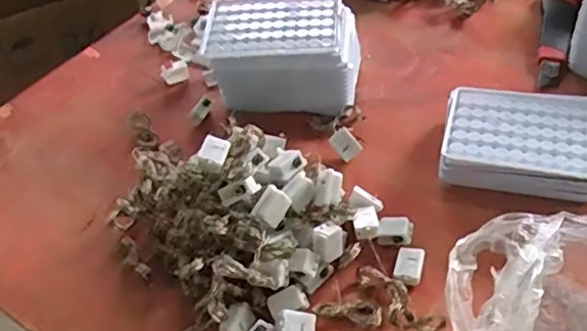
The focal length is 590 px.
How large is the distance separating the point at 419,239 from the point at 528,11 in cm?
34.6

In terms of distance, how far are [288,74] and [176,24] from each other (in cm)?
21.3

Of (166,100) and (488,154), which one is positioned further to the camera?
(166,100)

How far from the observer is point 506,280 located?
38.5 cm

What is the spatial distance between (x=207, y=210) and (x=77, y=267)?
0.130 meters

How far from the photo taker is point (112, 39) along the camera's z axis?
0.702 meters

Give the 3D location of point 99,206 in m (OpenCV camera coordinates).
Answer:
(-0.169, 0.036, 0.526)

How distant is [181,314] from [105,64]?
33.7 cm

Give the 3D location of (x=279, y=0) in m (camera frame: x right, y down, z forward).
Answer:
(-0.014, -0.167, 0.605)

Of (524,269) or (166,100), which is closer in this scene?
(524,269)

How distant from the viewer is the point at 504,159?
1.522 ft

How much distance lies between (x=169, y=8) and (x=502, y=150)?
1.481ft

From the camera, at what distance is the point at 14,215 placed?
1.794 ft

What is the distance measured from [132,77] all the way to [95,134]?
8.3 centimetres

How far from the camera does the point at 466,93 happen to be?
0.524 m

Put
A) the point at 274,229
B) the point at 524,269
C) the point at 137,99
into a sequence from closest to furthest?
the point at 524,269, the point at 274,229, the point at 137,99

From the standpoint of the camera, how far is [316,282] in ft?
1.437

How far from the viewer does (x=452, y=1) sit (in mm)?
681

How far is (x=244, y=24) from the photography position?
58.0cm

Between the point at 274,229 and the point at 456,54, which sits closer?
the point at 274,229

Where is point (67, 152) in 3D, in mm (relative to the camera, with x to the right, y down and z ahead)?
(-218, -12, 590)

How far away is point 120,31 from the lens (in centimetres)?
71.2

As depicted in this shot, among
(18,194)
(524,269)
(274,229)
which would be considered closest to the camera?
(524,269)
